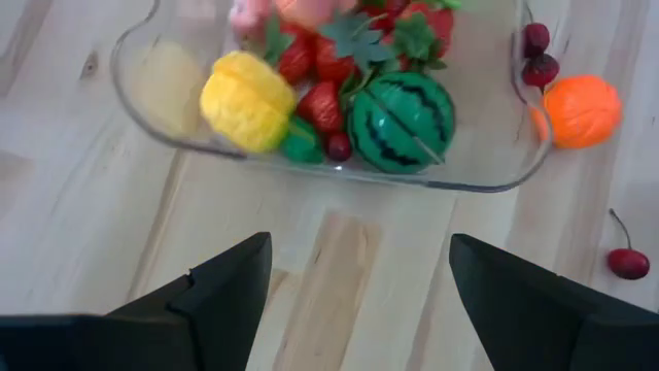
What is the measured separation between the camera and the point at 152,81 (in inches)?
8.46

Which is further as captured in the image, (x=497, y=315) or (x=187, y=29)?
(x=187, y=29)

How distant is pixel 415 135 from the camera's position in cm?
18.0

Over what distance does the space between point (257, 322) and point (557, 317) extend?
72 mm

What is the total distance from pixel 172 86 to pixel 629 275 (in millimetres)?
347

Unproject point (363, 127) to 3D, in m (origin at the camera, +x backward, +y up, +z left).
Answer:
(-0.183, 0.034, -0.017)

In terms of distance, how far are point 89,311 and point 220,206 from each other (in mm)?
101

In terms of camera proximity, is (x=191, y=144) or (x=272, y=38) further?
(x=191, y=144)

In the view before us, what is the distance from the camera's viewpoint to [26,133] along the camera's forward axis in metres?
0.202

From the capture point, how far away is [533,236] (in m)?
0.248

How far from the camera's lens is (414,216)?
0.772 feet

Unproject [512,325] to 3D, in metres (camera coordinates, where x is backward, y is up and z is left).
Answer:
(-0.076, -0.031, -0.041)

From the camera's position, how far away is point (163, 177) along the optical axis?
21.3cm

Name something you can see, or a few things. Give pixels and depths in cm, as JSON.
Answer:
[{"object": "yellow fruit", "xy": [245, 100], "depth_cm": 17.7}, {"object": "striped melon", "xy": [400, 122], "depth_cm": 17.8}]

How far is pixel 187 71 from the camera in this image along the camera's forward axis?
0.219 m

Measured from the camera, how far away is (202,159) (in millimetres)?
217

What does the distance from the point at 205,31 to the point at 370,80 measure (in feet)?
0.385

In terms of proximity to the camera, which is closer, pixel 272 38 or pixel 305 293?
pixel 272 38
